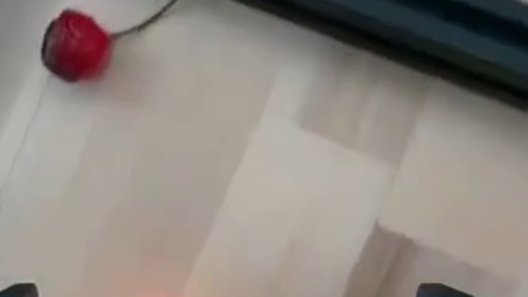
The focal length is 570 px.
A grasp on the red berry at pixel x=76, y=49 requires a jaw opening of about 2.0 centimeters.
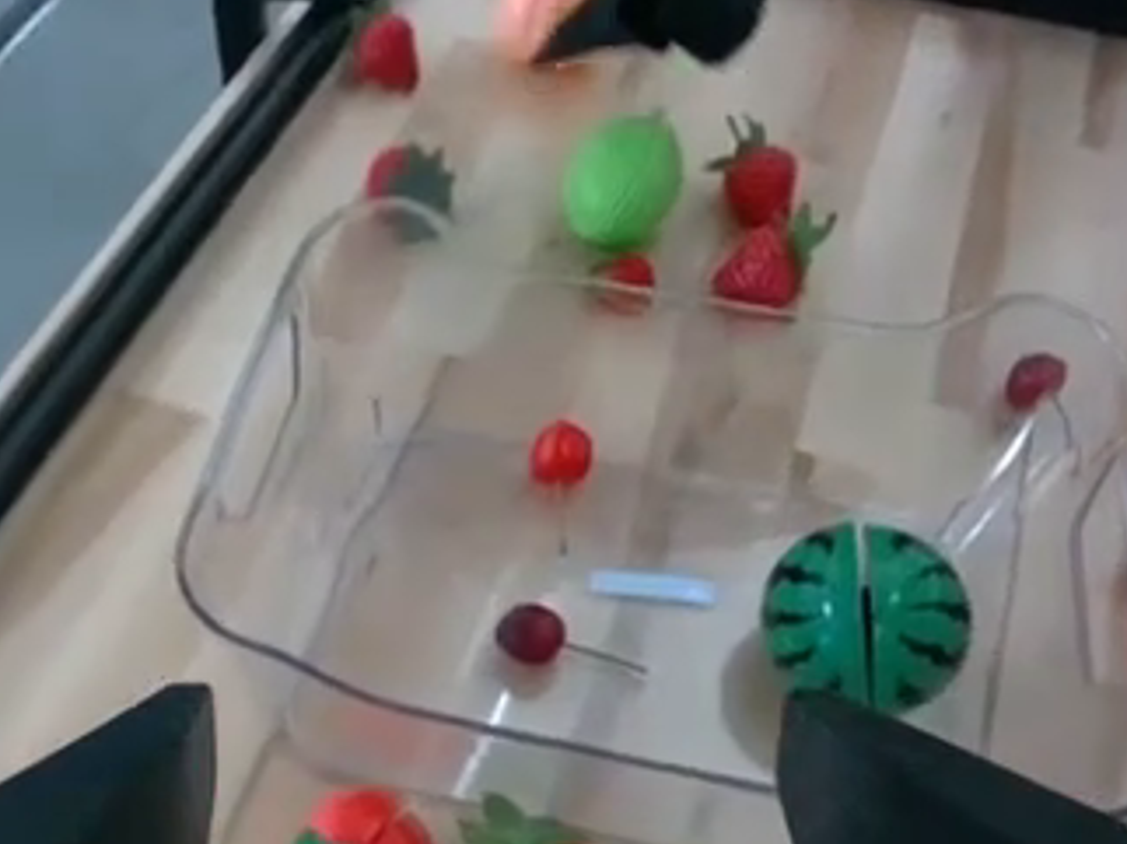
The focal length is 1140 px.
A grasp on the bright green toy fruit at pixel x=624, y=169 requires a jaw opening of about 4.9 centimeters.
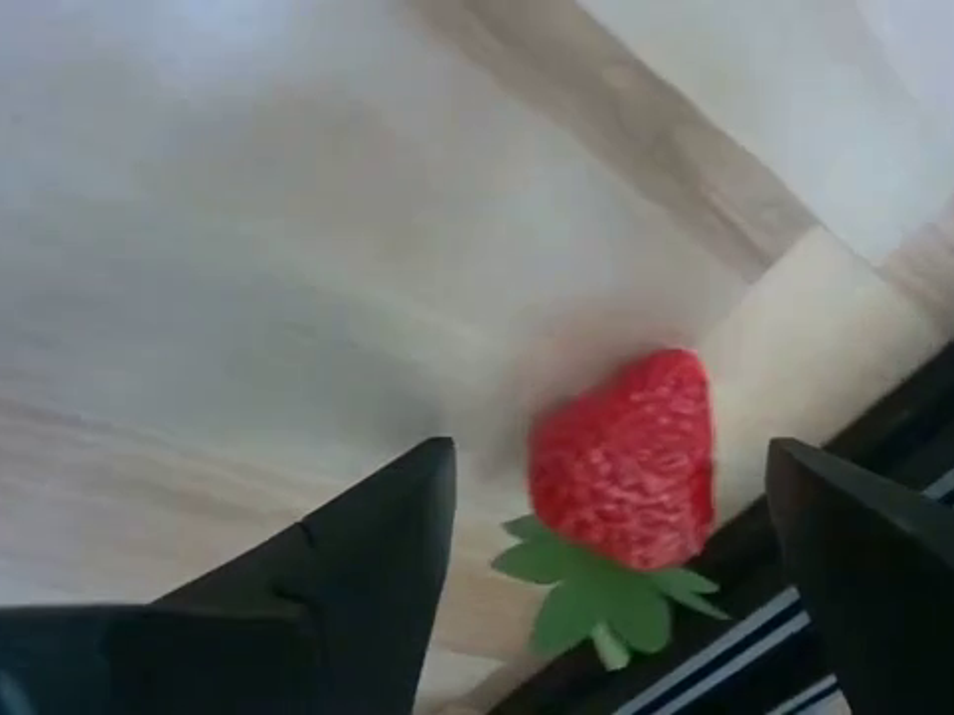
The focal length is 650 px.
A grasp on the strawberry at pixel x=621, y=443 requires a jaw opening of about 2.8 centimeters.
